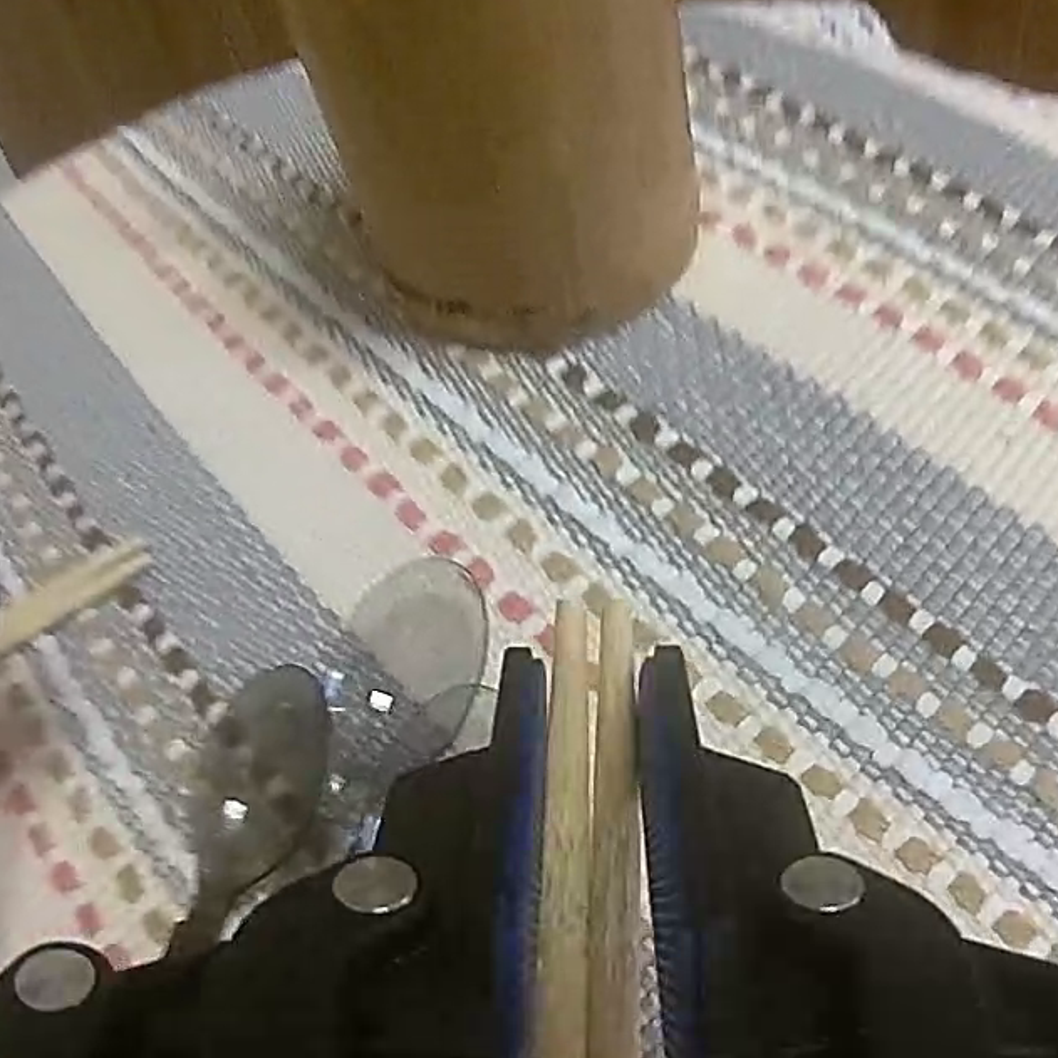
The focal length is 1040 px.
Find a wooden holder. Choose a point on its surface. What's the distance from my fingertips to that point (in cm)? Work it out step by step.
Where the fingertips would meet: at (601, 724), depth ~ 12.9 cm
Wooden holder: at (493, 62), depth ~ 21.0 cm
Forward = object depth - fingertip depth = 21.0 - 12.9 = 8.1 cm
Right of the fingertips ~ -2.2 cm
Down from the fingertips ~ -11.7 cm
Total distance = sqrt(forward**2 + right**2 + down**2) = sqrt(8.1**2 + (-2.2)**2 + (-11.7)**2) = 14.4 cm
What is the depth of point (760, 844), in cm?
8.7
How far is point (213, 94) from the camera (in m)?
0.393
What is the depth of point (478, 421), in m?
0.271
